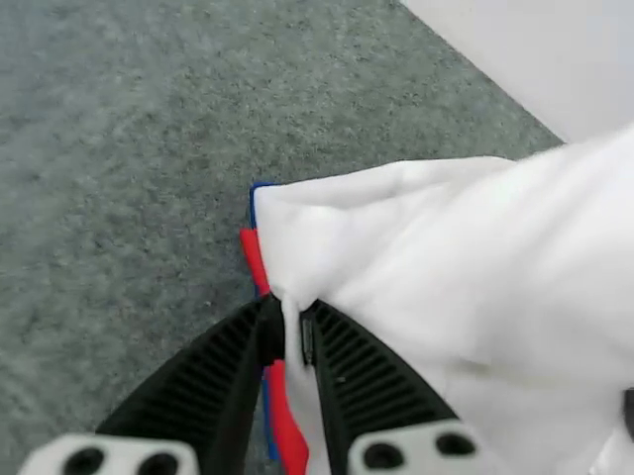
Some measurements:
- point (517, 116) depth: 34.9 centimetres.
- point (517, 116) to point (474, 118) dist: 4.0 centimetres.
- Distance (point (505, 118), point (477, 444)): 32.4 centimetres.
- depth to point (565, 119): 36.6 centimetres.
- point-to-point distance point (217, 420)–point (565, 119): 38.2 centimetres.
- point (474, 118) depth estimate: 33.8 centimetres.
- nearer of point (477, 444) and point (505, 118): Point (477, 444).
